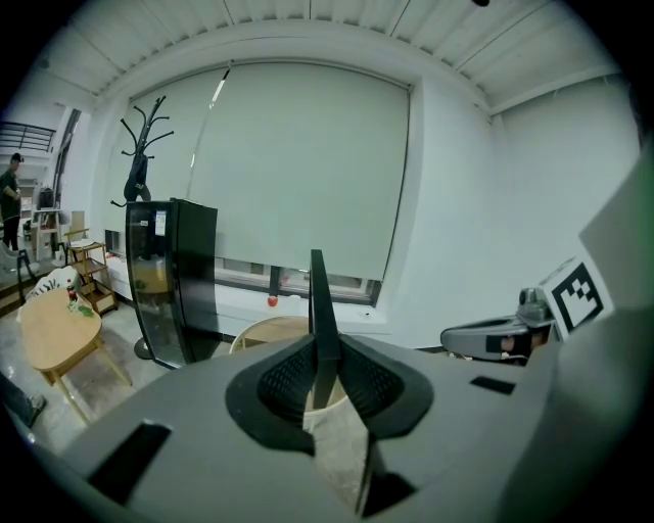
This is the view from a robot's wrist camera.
| sensor-to-spot at (395,284) distance | 110.9 centimetres. |
| the spot at (285,239) to the spot at (410,387) depth separation | 105.7 centimetres. |
| the spot at (360,152) depth estimate | 102.5 centimetres. |
| lens-to-spot at (301,272) distance | 141.1 centimetres. |
| camera-to-spot at (235,255) distance | 108.8 centimetres. |
